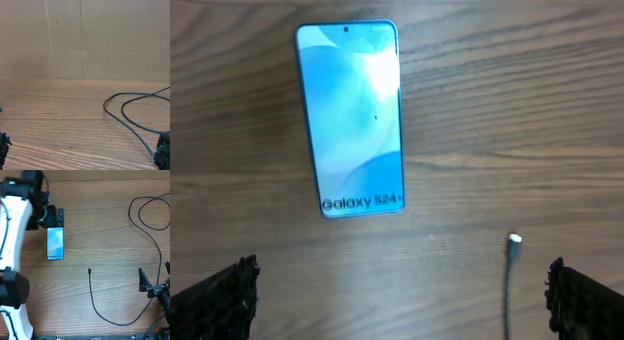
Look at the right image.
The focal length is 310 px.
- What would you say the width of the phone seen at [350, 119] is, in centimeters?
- 7 centimeters.
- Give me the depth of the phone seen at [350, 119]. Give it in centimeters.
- 24 centimeters.
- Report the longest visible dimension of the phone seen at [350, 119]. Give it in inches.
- 6 inches.
